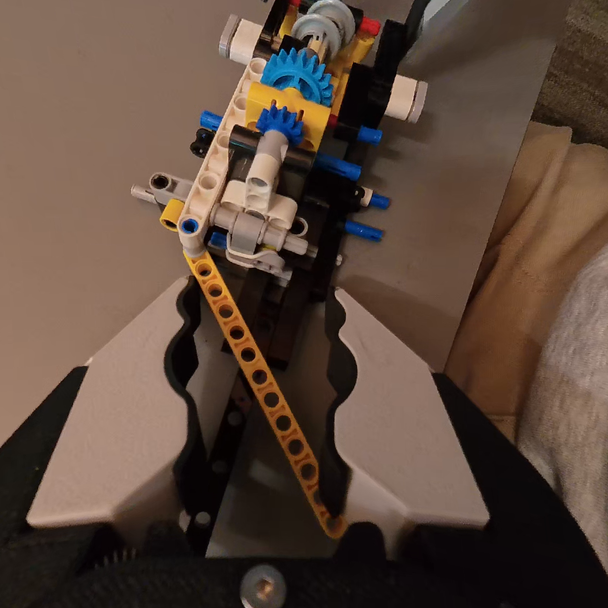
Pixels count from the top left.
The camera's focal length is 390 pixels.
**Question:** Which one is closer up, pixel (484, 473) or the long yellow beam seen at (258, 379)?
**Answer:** Pixel (484, 473).

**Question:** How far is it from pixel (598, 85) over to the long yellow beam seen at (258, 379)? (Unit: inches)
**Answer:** ~61.1 inches.

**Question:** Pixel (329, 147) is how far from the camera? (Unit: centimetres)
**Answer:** ~15.8 centimetres.

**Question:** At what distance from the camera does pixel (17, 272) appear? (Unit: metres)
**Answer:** ~0.137 metres.

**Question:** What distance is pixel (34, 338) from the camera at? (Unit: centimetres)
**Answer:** ~13.2 centimetres.

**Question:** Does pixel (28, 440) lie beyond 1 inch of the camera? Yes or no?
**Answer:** Yes.

